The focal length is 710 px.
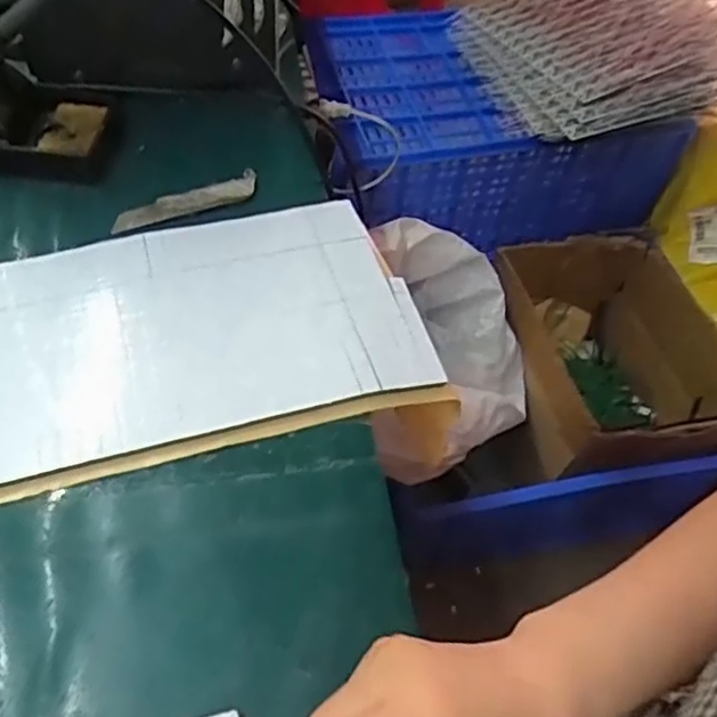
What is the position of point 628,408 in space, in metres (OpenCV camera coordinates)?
(0.434, 0.079, 1.189)

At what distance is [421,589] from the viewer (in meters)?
0.997

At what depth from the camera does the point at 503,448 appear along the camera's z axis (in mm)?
1036

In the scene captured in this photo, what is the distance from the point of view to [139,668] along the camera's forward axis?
0.312m

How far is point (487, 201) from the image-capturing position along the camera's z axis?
111.4 centimetres

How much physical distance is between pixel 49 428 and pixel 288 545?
0.474 ft

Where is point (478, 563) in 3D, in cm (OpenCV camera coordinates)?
(16.8, 29.2, 104.5)

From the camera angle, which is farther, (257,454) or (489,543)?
(489,543)

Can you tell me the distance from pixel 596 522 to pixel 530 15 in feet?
2.505

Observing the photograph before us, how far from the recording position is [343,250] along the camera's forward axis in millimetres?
456

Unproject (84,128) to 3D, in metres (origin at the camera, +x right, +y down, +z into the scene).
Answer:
(-0.192, -0.162, 0.478)

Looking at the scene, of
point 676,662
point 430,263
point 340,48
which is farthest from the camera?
point 340,48

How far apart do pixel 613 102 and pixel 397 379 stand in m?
0.782

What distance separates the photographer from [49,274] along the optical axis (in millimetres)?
422

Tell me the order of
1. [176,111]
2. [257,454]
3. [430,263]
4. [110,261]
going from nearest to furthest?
[257,454] < [110,261] < [176,111] < [430,263]

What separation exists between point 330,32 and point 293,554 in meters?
0.973

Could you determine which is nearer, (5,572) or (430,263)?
(5,572)

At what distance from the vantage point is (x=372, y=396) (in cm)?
40.1

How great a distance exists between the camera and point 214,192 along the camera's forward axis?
1.548ft

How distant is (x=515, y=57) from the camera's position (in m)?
1.053

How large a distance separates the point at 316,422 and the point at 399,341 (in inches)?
2.91

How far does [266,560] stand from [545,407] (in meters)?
0.721
